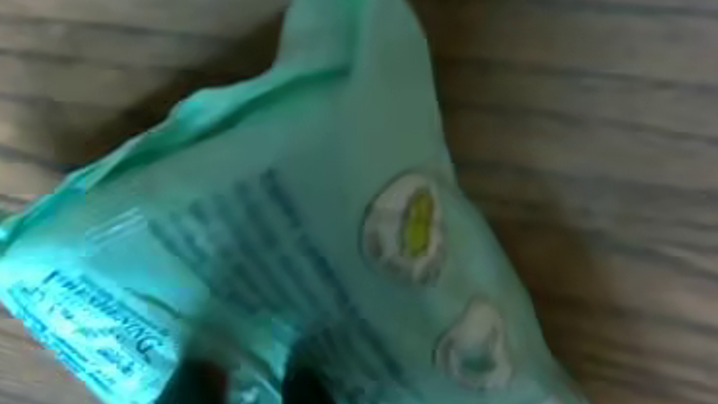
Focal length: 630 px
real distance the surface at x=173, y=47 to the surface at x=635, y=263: 3 inches
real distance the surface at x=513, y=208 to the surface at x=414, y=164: 1 inch
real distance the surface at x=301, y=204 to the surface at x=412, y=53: 1 inch
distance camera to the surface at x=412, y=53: 3 inches
